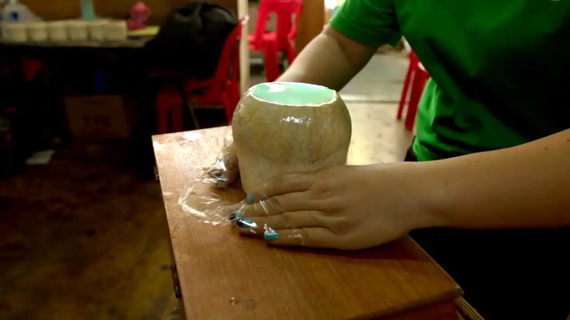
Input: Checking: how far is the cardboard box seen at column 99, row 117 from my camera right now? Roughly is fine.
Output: Estimated at 108 inches.
